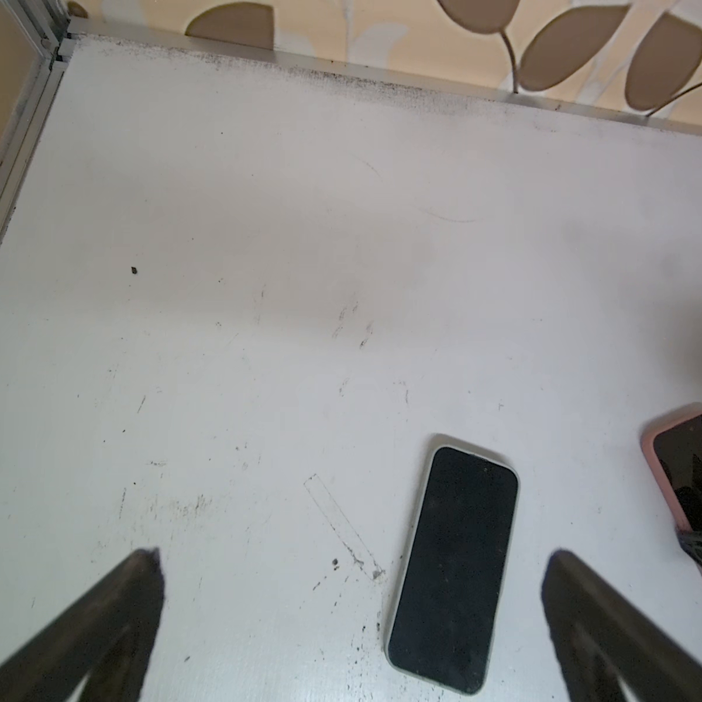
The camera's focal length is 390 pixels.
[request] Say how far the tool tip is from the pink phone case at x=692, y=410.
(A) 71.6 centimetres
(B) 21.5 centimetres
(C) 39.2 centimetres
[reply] C
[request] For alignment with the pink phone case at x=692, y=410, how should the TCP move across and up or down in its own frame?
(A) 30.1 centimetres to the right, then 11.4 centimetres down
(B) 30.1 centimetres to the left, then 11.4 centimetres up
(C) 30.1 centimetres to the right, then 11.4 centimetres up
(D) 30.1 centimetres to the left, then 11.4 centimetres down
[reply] A
